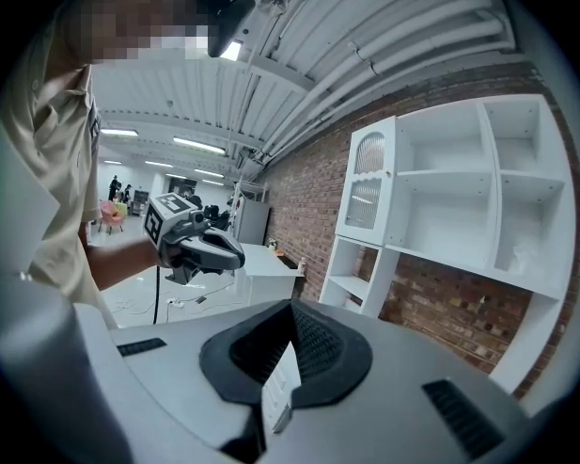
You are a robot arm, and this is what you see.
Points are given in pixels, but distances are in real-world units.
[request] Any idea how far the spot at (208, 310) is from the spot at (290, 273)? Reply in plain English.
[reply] From the spot at (208, 310) to the spot at (290, 273) it is 117 cm.
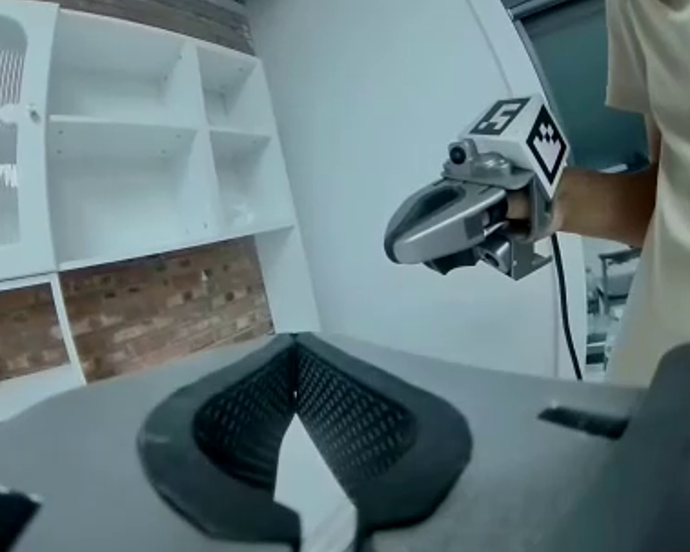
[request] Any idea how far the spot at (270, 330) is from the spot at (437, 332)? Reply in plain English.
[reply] From the spot at (270, 330) to the spot at (437, 332) it is 70 cm.
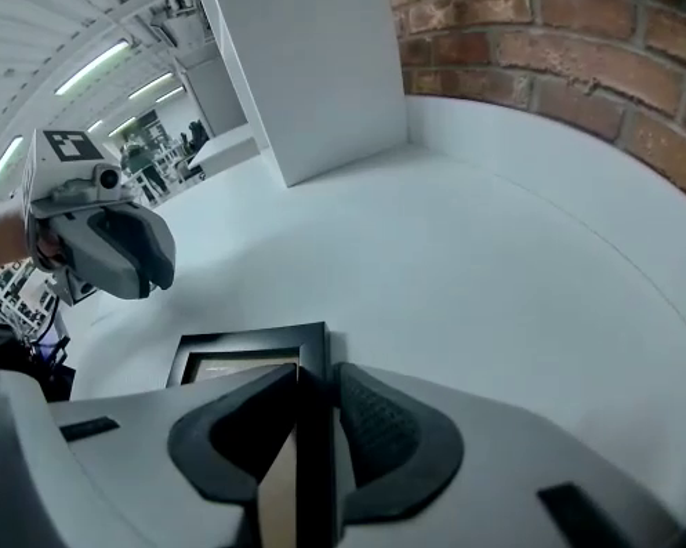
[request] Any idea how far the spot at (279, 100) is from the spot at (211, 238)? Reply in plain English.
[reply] From the spot at (279, 100) to the spot at (211, 238) it is 20 cm.
